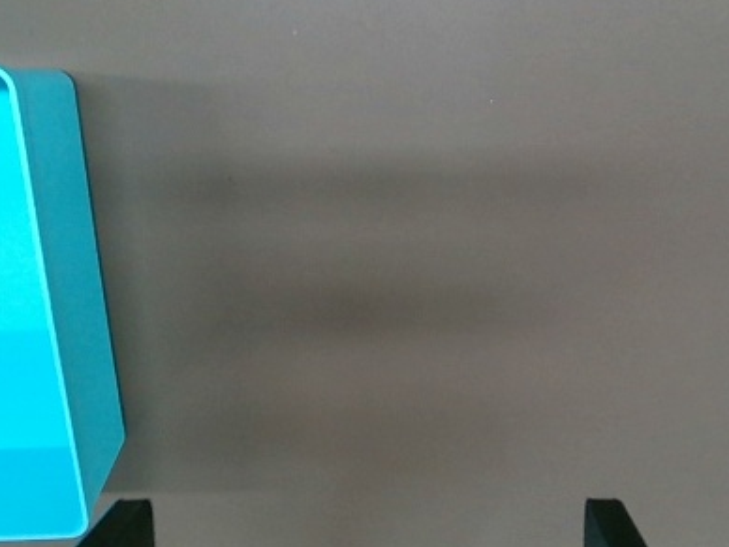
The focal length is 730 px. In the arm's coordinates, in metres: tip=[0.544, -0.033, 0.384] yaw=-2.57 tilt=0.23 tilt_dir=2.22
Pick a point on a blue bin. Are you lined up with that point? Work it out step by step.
Blue bin: pixel (49, 265)
Spot straight below the gripper: (391, 157)
Gap right in the image ≈ -0.212 m
Gap up in the image ≈ -0.042 m
Image right, in the arm's axes = (cos(yaw), sin(yaw)) = (cos(-2.57), sin(-2.57)) = (-0.841, -0.541)
Image up, in the arm's axes = (-sin(yaw), cos(yaw)) = (0.541, -0.841)
Move = gap right * image right + gap up * image up = -0.212 * (-0.841, -0.541) + (-0.042) * (0.541, -0.841) = (0.156, 0.150) m
Target = tip + move = (0.544, -0.033) + (0.156, 0.150) = (0.700, 0.117) m
Length of the move = sqrt(0.156^2 + 0.150^2) = 0.216 m
Lined up (within 0.02 m)? 0.216 >= 0.02, so no
